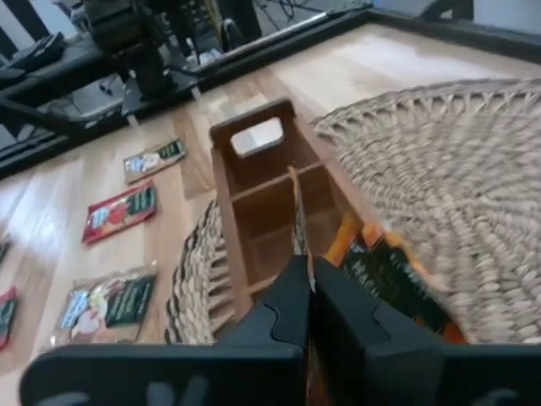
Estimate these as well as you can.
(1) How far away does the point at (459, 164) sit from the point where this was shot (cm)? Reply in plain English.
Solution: The camera is 26.4 centimeters from the point at (459, 164).
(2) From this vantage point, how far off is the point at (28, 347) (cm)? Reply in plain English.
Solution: I'd say 26.4 centimeters.
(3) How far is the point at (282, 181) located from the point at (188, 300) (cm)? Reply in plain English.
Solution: Best guess: 10.1 centimeters.
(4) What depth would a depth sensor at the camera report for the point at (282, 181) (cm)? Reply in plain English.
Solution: The camera is 22.9 centimeters from the point at (282, 181).
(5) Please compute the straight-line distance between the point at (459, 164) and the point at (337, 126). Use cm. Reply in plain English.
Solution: Around 13.1 centimeters.
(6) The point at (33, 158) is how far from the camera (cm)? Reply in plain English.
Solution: Roughly 57.0 centimeters from the viewpoint.
